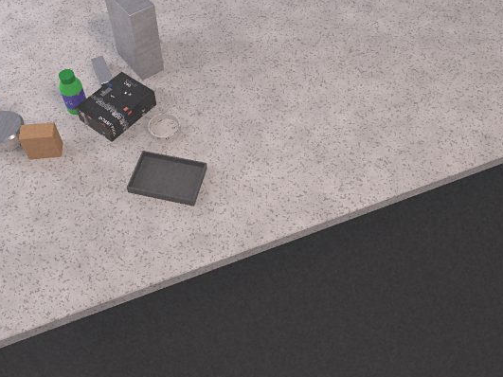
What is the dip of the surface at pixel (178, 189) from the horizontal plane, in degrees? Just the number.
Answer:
0
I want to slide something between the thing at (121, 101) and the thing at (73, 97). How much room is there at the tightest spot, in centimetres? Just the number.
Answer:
1.0
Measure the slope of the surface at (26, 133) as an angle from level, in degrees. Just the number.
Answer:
0
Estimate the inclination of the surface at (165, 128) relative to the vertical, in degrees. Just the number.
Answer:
90
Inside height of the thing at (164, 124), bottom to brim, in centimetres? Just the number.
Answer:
1.5
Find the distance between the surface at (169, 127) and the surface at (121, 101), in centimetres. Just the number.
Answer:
10.6
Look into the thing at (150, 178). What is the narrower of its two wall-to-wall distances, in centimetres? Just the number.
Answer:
8.3
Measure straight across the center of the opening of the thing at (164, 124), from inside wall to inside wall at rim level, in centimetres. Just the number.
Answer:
6.0
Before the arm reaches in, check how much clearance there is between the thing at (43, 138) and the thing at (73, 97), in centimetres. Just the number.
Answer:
7.6
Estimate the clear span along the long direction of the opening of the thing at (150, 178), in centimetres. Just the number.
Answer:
12.2
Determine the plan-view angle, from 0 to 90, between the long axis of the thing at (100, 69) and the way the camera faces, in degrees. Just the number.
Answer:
27
